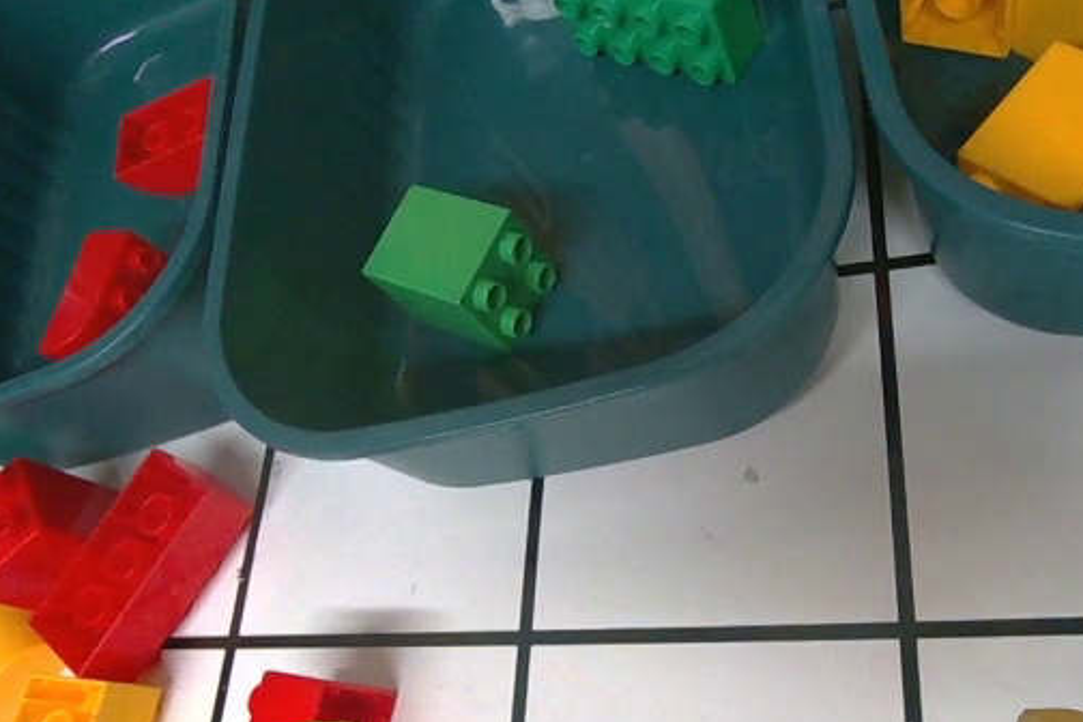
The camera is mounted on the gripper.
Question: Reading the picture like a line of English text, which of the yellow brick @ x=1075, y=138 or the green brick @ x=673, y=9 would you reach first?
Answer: the green brick

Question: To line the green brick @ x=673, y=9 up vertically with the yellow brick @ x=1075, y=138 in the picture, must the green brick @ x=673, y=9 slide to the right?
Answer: yes

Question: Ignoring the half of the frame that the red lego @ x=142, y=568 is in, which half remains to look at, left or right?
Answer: right

